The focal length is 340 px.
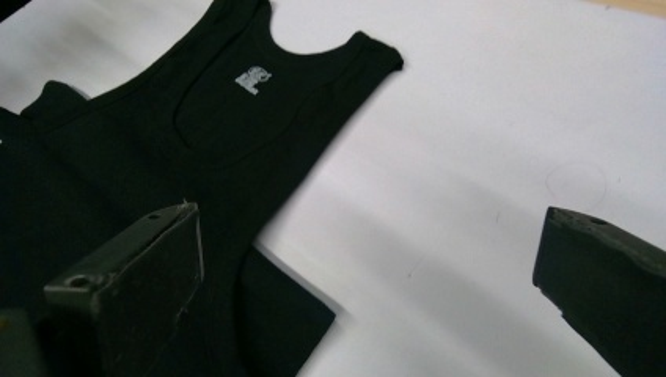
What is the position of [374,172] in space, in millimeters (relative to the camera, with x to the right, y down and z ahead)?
(28, -11, 225)

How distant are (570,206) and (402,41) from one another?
0.562ft

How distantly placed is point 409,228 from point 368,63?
5.41 inches

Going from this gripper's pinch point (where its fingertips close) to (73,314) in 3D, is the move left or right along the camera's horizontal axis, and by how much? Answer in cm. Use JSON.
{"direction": "left", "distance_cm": 4.9}

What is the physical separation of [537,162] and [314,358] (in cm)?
17.2

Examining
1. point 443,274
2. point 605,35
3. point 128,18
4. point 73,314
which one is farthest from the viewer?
point 128,18

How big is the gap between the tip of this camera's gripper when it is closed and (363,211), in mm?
103

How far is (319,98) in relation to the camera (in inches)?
10.19

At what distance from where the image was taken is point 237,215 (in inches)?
8.96

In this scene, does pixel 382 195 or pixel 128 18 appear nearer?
pixel 382 195

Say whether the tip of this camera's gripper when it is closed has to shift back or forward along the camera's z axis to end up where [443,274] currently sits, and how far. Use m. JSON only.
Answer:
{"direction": "forward", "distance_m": 0.075}

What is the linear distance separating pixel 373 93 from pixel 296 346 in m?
0.179

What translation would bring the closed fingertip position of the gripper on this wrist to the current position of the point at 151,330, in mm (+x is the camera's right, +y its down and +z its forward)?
(-45, 22, -45)

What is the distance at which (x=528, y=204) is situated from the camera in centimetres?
19.4

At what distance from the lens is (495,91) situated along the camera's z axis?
0.233 metres

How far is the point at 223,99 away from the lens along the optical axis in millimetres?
283

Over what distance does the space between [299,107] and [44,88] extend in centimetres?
28.1

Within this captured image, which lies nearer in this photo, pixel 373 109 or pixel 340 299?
pixel 340 299

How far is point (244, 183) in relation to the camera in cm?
23.9

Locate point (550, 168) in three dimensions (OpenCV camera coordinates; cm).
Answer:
(12.9, -1.2, 20.1)

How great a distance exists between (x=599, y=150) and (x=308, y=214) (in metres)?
0.178

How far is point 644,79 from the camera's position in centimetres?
21.2

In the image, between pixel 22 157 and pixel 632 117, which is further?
pixel 22 157

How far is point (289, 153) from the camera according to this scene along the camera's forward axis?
0.242 m

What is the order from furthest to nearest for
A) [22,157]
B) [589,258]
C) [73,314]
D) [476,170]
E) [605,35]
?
[22,157]
[605,35]
[476,170]
[589,258]
[73,314]

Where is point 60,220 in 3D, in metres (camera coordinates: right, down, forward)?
(-0.213, 0.025, 0.265)

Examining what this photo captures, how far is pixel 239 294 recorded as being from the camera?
0.664ft
